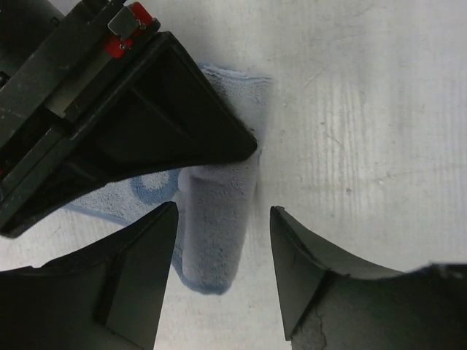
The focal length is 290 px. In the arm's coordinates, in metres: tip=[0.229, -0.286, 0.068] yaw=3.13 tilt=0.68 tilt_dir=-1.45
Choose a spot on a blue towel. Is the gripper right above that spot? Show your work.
Blue towel: at (213, 195)
Going straight down, the gripper lands at: (224, 206)
Gap right in the picture ≈ -0.006 m
Gap up in the picture ≈ 0.006 m
Picture right, in the arm's axes = (cos(yaw), sin(yaw)) = (cos(3.13), sin(3.13)) = (-1.000, 0.012)
Picture up, in the arm's axes = (-sin(yaw), cos(yaw)) = (-0.012, -1.000)
Move = gap right · picture right + gap up · picture up = -0.006 · (-1.000, 0.012) + 0.006 · (-0.012, -1.000) = (0.006, -0.006) m
Target = tip + move = (0.229, -0.286) + (0.006, -0.006) = (0.235, -0.292) m
Length of the move = √(0.006² + (-0.006)²) = 0.008 m
Lined up (within 0.02 m)? 0.008 < 0.02, so yes
